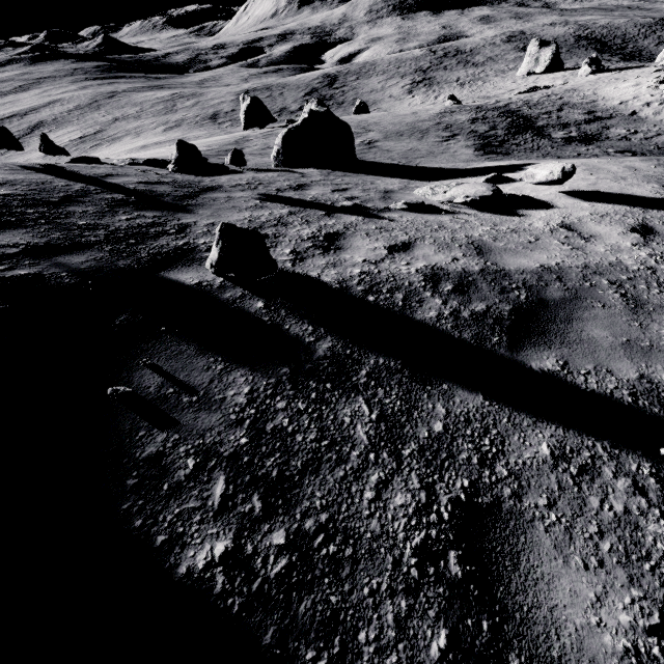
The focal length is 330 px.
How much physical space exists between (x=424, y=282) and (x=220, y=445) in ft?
8.98

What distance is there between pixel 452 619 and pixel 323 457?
103cm

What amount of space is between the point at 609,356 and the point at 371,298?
227 cm

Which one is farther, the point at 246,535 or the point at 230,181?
the point at 230,181

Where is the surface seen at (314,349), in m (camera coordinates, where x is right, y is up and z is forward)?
(-0.15, -0.15, 2.89)

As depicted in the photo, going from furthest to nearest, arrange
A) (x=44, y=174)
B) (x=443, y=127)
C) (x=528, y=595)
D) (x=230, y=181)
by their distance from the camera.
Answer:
(x=443, y=127) → (x=230, y=181) → (x=44, y=174) → (x=528, y=595)

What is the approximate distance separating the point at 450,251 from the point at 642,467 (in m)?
3.13

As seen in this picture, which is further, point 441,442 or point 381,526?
point 441,442

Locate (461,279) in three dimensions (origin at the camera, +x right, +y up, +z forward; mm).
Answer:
(1514, 614, 3893)

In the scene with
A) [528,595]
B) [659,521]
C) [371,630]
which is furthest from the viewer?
[659,521]

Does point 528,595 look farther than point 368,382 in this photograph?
No

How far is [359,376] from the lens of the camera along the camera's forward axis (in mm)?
2705

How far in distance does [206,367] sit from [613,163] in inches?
511

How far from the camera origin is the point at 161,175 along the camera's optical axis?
8070mm

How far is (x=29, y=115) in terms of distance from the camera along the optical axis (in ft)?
245

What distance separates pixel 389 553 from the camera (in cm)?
181

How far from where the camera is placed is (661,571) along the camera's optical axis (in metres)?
1.80

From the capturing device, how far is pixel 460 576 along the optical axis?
1.74 meters

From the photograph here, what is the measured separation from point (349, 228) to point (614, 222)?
4.61 m

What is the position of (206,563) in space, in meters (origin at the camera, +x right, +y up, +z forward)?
(-0.65, -1.20, 1.71)

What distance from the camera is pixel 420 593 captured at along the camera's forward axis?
5.50 feet

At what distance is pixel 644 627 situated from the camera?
5.30ft

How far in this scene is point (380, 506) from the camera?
1.98 meters
